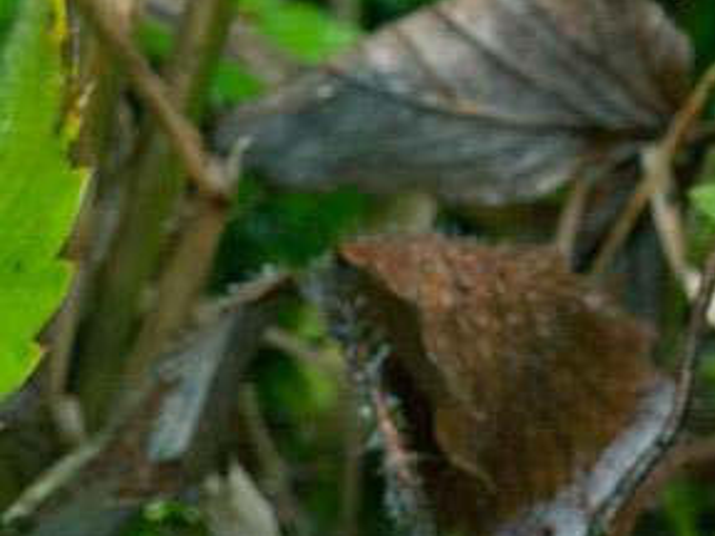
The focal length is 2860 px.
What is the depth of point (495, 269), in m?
0.14
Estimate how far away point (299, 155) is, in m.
0.15
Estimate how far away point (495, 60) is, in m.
0.16
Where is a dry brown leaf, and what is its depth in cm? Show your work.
Pixel: (480, 93)
Endpoints: (227, 147), (683, 38)
Span in pixels = sqrt((683 - 227)^2 + (147 - 38)^2) = 469 px
Actual span: about 2.6 cm
Distance = focal length * actual span / span in pixels = 2860 * 2.6 / 469 = 15.9 cm
